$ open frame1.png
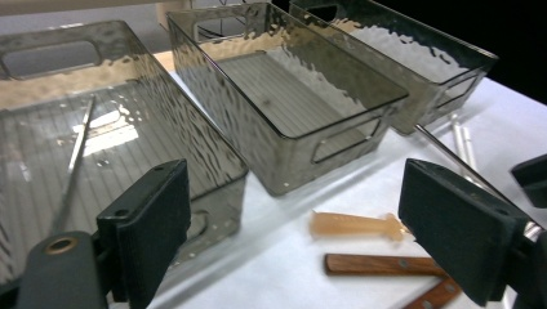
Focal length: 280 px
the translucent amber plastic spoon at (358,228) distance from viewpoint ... 9.4 inches
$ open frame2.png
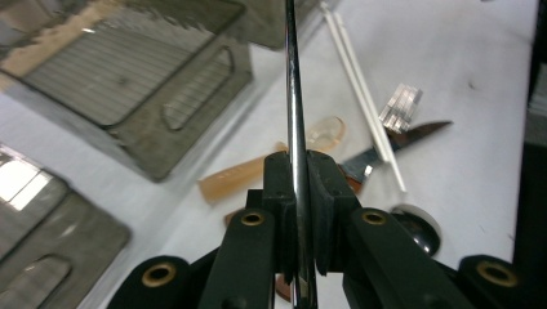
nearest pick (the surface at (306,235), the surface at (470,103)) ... the surface at (306,235)
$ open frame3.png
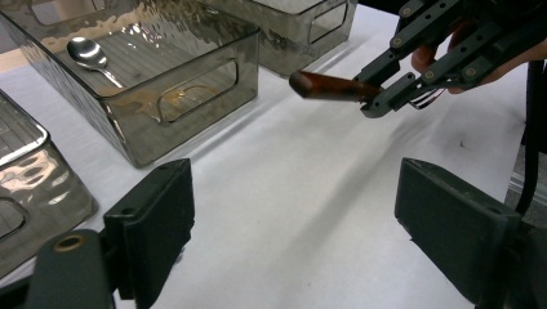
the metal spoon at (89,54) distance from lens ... 12.8 inches
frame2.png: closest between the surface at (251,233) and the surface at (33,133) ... the surface at (251,233)
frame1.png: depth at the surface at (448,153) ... 12.6 inches
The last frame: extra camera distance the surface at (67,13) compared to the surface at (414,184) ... 10.4 inches
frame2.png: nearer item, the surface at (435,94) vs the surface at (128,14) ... the surface at (435,94)
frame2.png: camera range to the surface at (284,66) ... 11.9 inches
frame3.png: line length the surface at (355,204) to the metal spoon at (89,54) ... 13.3 inches
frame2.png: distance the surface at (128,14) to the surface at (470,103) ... 15.3 inches
